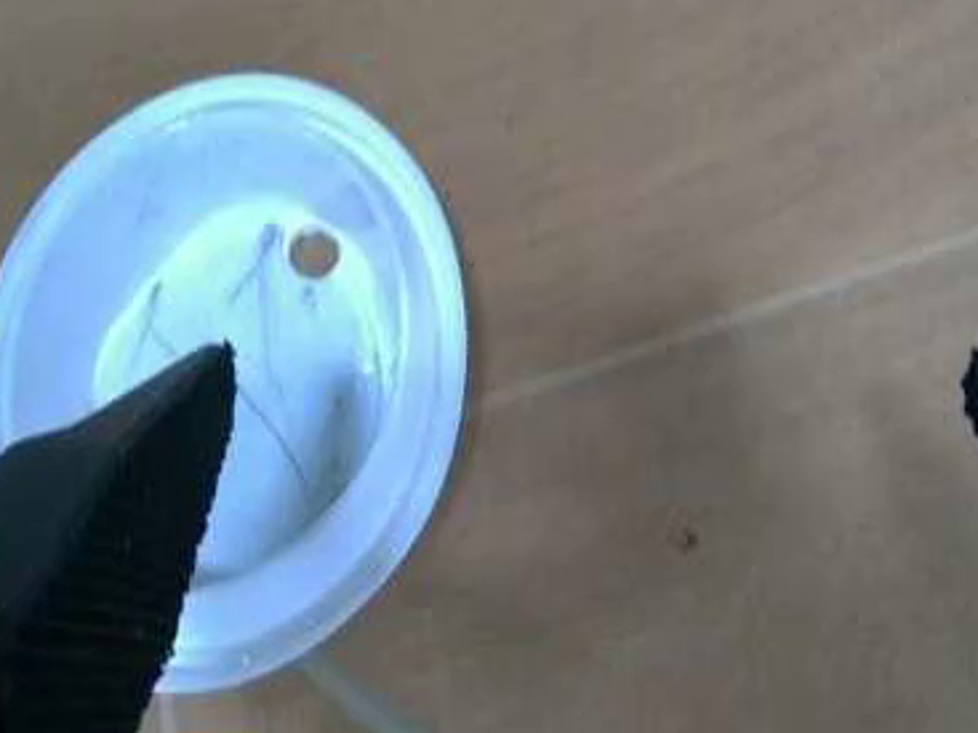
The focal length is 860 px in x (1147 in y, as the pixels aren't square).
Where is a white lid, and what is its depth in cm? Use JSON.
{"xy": [246, 211], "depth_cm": 16.7}
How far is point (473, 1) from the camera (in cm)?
19.7
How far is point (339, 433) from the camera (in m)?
0.158
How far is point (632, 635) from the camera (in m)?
0.152
